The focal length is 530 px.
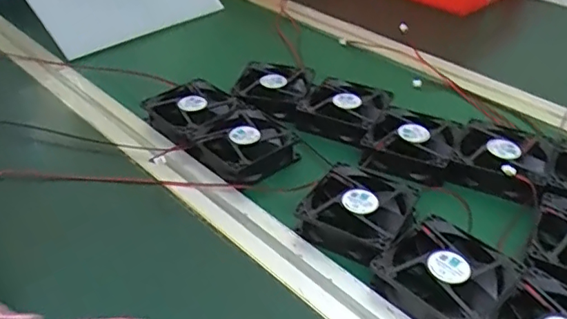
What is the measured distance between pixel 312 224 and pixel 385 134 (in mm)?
138

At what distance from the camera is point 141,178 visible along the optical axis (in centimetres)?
48.0

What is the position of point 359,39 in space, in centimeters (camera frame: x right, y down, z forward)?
(10.0, -15.9, 70.6)

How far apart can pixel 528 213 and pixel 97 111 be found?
51.4cm

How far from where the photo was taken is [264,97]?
0.57m

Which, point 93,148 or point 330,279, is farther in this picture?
point 93,148

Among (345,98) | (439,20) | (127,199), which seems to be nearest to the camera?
(127,199)

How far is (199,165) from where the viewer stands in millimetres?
532

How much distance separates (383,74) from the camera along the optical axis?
645mm

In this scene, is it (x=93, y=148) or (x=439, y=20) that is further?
(x=439, y=20)

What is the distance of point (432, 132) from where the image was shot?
1.670ft

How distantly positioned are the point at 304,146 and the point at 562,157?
232 millimetres

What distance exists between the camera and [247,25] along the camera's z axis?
0.87m

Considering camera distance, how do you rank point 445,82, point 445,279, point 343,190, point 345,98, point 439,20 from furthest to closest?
1. point 439,20
2. point 445,82
3. point 345,98
4. point 343,190
5. point 445,279

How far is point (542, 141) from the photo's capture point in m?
0.50

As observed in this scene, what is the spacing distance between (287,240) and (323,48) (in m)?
0.35

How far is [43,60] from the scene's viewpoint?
2.240ft

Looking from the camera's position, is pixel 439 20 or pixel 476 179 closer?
pixel 476 179

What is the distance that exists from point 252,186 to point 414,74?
271 millimetres

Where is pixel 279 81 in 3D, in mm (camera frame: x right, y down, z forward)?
(-4, -84, 581)

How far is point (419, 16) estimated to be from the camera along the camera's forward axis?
33.52 inches

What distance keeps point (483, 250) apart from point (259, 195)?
0.20m

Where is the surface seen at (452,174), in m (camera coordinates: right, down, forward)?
(0.155, 0.014, 0.489)
